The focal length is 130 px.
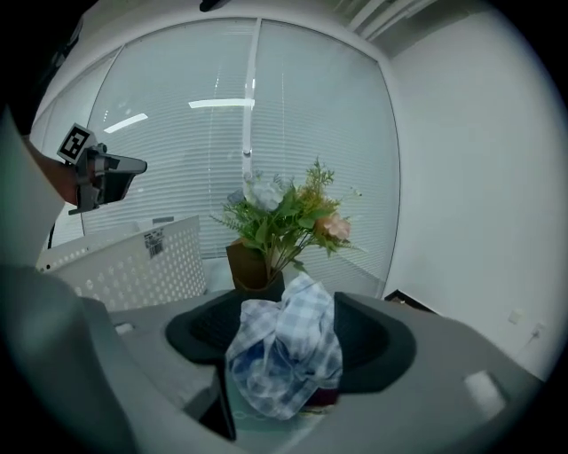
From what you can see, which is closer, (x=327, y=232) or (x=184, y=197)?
(x=327, y=232)

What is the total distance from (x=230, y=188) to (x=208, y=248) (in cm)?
30.2

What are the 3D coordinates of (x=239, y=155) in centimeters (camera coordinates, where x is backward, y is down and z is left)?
(-55.0, -31.3, 20.7)

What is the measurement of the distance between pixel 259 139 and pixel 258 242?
533mm

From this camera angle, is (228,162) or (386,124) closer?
(228,162)

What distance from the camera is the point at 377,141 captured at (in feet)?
2.406

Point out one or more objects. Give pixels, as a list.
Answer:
- cloth (285, 373)

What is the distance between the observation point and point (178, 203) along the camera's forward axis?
509 millimetres

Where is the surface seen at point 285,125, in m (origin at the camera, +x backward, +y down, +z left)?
(-0.568, -0.487, -0.002)

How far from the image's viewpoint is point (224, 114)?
492mm

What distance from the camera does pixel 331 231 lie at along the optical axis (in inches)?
8.06

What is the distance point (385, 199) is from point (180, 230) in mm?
1135

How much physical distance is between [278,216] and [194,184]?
1.708 ft

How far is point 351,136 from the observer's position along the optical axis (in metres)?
0.674

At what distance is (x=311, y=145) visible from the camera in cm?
62.1

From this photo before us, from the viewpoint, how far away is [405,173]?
2.714 ft

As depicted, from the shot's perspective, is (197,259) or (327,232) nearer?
(327,232)

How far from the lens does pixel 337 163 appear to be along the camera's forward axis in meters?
0.678
